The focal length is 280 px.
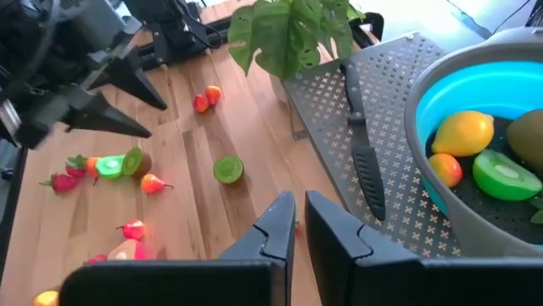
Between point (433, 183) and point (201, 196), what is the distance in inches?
13.87

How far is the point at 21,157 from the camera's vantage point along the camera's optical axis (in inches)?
21.49

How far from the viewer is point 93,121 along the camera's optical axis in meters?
0.28

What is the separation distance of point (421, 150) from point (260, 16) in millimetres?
249

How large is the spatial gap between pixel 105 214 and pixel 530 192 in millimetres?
550

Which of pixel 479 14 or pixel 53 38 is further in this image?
pixel 479 14

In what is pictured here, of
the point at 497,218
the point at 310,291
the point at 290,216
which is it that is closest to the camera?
the point at 290,216

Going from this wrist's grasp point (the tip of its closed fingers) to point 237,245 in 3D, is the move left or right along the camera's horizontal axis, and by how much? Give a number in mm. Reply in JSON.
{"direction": "left", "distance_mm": 20}

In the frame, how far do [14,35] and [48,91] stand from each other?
5.0cm

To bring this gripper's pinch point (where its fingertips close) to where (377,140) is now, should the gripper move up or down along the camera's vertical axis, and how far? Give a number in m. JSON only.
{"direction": "up", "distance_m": 0.032}

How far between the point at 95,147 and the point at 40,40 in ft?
1.11

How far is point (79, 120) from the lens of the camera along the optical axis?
0.27 metres

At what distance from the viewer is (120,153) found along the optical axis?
0.52 m

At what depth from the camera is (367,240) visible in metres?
0.07

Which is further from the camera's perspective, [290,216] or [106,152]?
[106,152]

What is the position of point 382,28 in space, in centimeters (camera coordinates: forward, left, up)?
(58.9, -22.7, 26.9)

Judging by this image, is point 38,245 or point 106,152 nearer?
point 38,245

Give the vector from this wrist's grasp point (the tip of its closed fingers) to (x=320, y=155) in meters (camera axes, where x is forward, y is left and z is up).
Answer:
(0.203, -0.038, 0.016)

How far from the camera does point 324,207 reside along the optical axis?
0.284 feet

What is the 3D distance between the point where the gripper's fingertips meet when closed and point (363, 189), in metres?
0.18

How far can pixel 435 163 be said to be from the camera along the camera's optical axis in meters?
0.25

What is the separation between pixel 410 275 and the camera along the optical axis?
0.125 ft

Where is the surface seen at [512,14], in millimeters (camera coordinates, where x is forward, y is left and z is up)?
(1712, -1479, 871)

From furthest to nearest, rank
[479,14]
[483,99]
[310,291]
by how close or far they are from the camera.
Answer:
[479,14], [310,291], [483,99]

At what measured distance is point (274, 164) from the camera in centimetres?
46.4

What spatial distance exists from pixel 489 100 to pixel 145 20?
0.61 metres

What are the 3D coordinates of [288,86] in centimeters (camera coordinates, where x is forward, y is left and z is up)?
(36.6, -1.4, 8.9)
